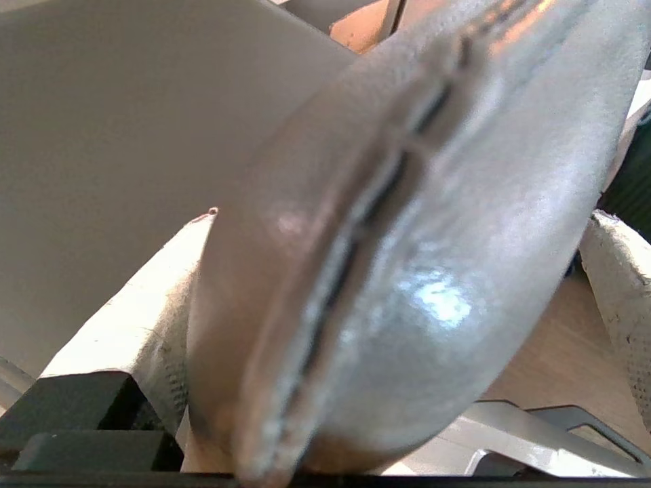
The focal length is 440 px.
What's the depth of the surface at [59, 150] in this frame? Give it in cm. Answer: 31.9 centimeters
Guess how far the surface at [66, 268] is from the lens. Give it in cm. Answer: 26.7 centimeters
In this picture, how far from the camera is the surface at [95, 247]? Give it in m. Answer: 0.279 meters
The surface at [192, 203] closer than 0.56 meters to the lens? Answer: yes
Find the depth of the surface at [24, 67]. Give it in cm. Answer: 35.6 centimeters
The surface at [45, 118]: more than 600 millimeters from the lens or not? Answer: no
